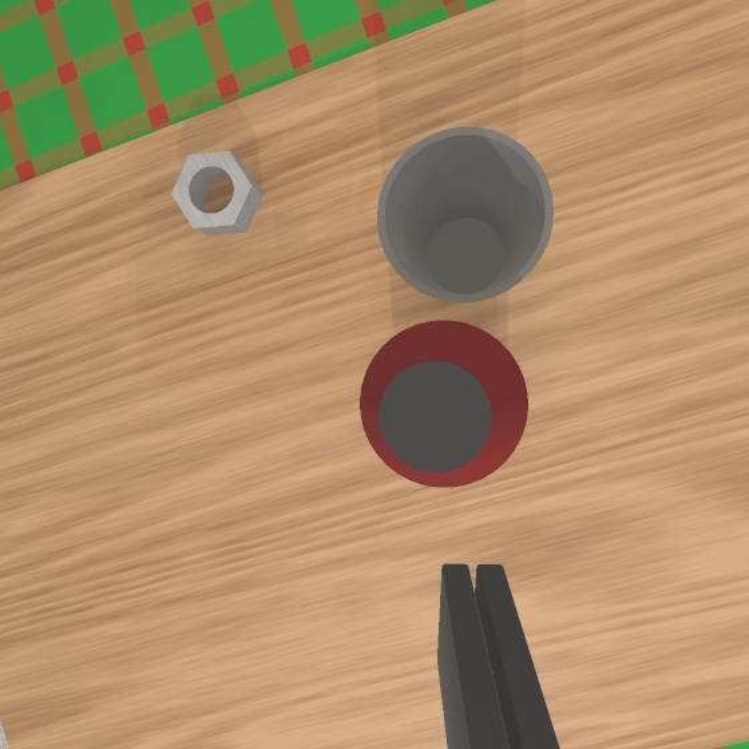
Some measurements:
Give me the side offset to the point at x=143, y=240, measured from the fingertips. left 15 centimetres
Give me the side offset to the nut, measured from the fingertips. left 11 centimetres
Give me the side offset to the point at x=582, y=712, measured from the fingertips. right 9 centimetres
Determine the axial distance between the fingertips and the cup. 27 centimetres
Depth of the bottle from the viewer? 18 centimetres
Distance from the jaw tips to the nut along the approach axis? 29 centimetres
